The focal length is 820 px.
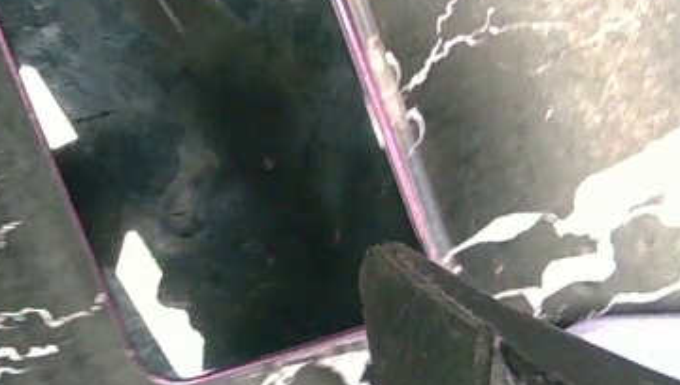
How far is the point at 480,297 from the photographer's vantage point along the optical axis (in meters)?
0.12

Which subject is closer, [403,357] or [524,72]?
[403,357]

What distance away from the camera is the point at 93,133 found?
0.596 feet

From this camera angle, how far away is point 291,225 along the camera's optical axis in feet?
0.59

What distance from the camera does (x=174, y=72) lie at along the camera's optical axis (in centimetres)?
17.7

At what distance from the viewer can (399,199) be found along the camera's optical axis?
0.582ft

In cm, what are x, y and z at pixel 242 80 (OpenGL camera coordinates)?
(-2.1, 2.4, -17.6)

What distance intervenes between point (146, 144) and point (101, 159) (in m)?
0.01

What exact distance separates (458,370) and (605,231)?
0.283 feet

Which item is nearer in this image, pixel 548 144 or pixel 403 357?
pixel 403 357

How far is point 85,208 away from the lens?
0.19 m

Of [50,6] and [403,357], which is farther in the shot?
[50,6]

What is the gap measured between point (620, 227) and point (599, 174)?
0.01 meters

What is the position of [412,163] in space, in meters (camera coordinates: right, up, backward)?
(0.015, 0.006, -0.184)

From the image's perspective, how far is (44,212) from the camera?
0.650 ft

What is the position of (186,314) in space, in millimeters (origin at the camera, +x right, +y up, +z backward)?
(-36, -28, -189)

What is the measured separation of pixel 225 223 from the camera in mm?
182

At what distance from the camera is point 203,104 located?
0.583ft

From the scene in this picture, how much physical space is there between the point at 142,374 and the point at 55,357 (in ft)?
0.08

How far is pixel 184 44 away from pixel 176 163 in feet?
0.09

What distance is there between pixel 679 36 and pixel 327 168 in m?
0.07
